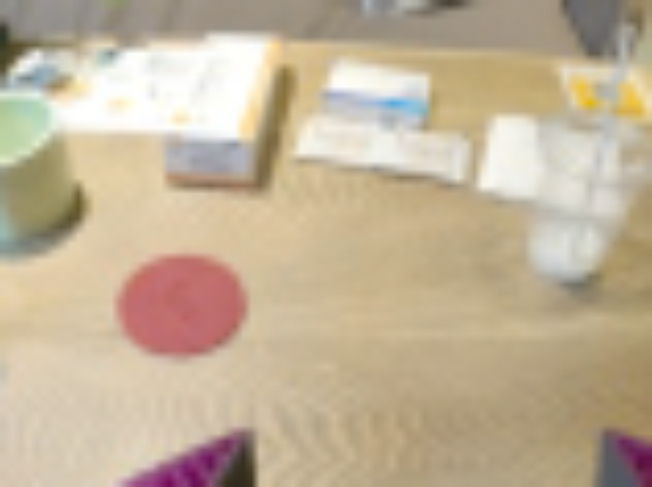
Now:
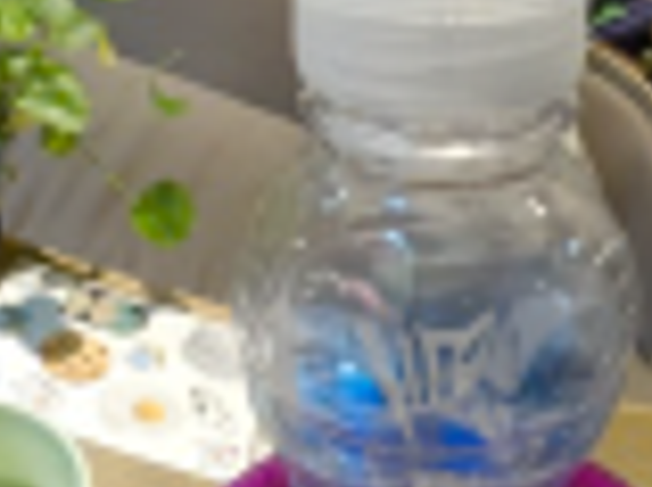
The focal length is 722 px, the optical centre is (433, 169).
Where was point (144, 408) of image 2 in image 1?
[115, 104]
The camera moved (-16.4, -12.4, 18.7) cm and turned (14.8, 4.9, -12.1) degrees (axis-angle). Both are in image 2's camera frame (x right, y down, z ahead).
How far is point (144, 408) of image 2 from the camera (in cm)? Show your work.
In image 1: (115, 104)
Lens distortion: too large to triangulate
Depth ~ 42.5 cm
